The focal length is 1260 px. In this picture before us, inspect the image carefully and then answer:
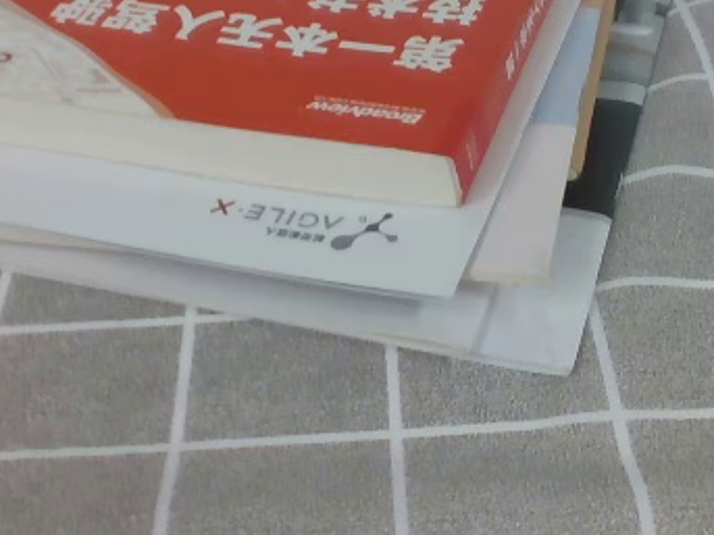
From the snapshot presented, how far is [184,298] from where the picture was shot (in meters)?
0.312

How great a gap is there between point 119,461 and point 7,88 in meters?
0.111

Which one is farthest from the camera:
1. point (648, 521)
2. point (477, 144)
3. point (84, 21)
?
point (84, 21)

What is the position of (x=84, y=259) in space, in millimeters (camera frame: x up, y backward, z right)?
(2, -321, -69)

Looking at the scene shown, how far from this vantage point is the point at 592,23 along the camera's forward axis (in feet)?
1.183

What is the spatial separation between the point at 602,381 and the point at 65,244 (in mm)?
135

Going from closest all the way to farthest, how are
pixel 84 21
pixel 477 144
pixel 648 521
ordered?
pixel 648 521 → pixel 477 144 → pixel 84 21

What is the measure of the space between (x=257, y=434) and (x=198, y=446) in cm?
1.3

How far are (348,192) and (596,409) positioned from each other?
0.080 metres

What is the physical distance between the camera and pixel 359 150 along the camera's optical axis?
30.4cm

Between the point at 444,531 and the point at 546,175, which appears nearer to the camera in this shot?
the point at 444,531

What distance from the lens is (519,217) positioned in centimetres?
30.3

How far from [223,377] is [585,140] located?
0.115 meters

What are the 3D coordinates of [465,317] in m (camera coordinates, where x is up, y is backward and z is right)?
(-0.012, -0.296, 0.025)

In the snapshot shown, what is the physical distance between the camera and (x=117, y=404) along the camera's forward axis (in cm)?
29.1

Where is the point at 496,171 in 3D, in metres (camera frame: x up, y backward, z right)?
(0.024, -0.312, 0.035)

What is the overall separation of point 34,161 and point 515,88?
0.128m

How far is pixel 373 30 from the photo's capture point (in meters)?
0.339

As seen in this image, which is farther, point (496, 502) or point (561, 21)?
point (561, 21)

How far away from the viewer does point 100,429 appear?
287mm

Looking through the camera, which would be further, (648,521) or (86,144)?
(86,144)

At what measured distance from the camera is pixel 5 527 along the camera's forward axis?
270 millimetres

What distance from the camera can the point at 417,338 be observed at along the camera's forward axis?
293 millimetres
